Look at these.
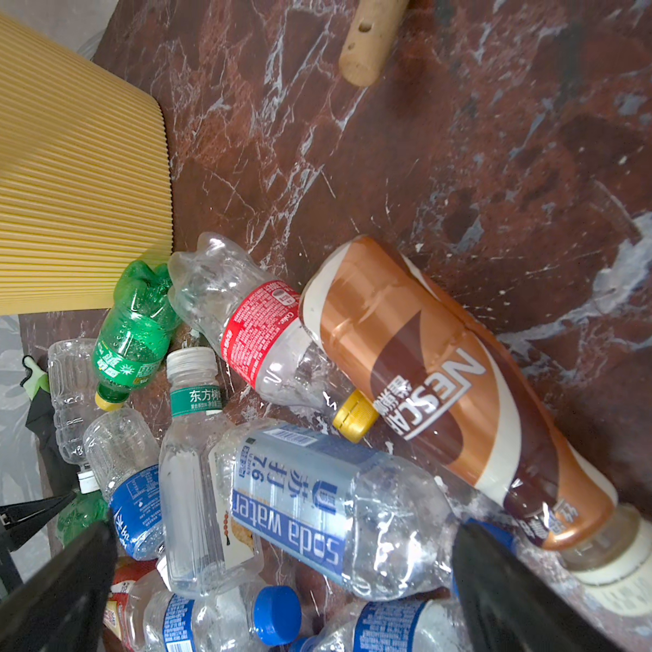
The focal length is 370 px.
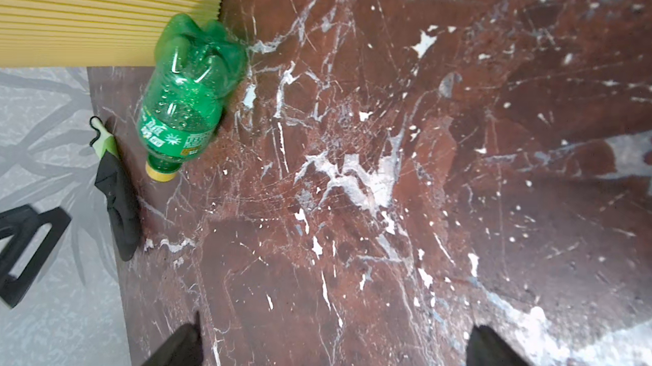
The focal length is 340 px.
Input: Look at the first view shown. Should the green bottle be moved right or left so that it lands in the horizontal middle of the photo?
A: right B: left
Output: A
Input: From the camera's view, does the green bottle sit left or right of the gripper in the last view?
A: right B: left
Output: B
